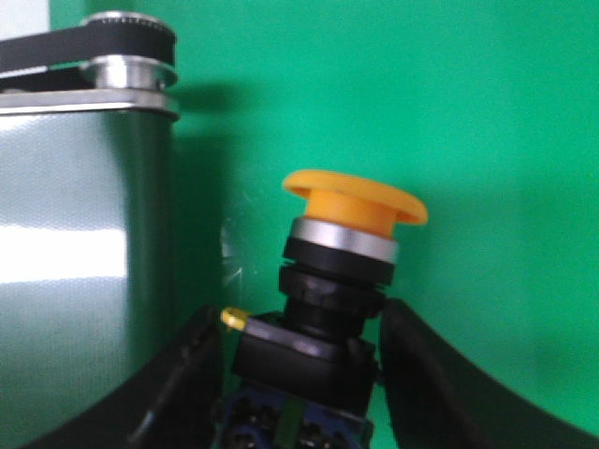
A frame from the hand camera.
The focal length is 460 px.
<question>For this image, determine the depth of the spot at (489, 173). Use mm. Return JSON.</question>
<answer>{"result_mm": 210}</answer>
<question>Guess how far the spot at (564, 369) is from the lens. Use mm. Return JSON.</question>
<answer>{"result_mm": 206}</answer>
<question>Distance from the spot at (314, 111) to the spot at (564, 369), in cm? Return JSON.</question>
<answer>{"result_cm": 15.9}</answer>
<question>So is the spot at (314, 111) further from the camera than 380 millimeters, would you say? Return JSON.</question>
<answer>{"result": false}</answer>
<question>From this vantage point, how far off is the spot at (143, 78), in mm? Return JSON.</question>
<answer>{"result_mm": 137}</answer>
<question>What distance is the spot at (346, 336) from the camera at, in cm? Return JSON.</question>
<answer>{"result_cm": 10.3}</answer>
